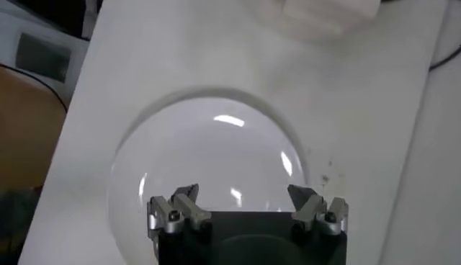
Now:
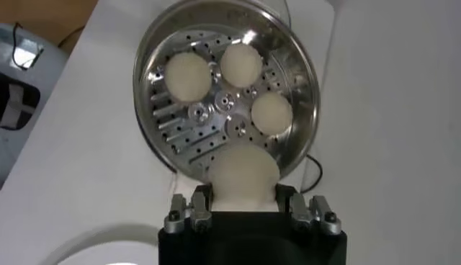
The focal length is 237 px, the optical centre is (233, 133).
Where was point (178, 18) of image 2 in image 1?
out of view
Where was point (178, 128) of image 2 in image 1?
out of view
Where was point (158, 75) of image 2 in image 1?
out of view
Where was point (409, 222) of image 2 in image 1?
out of view
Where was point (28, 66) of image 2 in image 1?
out of view
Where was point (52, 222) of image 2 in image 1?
[143, 79]
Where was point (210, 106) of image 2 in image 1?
out of view
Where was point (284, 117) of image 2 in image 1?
out of view
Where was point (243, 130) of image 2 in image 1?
out of view
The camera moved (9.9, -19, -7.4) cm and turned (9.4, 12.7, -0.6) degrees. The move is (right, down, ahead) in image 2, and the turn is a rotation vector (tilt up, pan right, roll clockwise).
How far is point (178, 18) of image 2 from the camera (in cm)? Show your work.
Match in image 1: out of view, so can't triangulate
Depth ≈ 35.8 cm
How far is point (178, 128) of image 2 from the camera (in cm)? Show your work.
Match in image 1: out of view, so can't triangulate
Depth ≈ 37.9 cm
